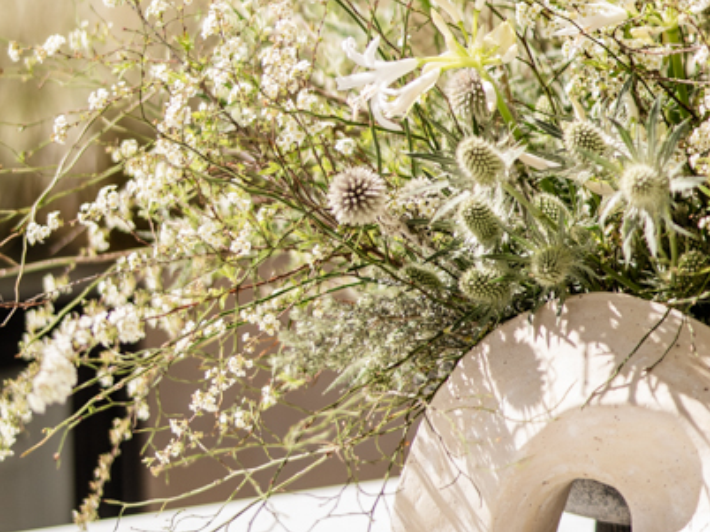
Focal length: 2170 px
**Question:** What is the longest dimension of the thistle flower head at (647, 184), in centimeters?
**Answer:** 6.7

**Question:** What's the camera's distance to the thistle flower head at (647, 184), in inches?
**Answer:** 39.0

